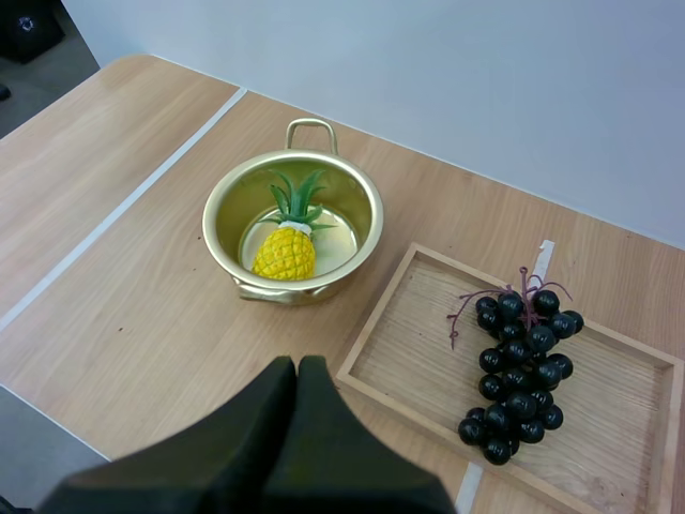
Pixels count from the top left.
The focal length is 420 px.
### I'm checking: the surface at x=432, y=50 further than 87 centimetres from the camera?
Nope.

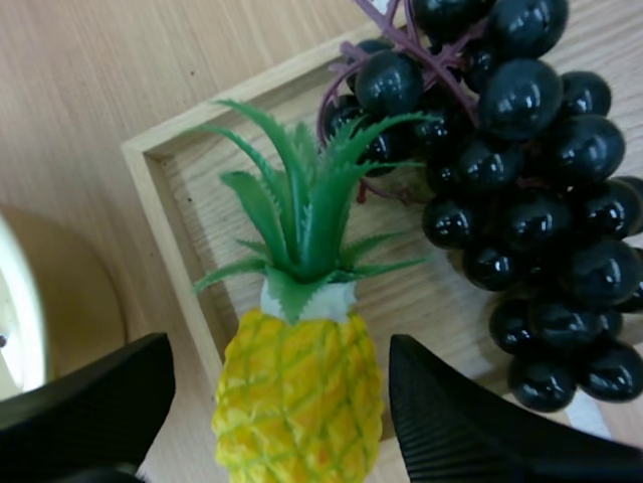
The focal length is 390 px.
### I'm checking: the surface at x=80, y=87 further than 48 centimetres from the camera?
Nope.

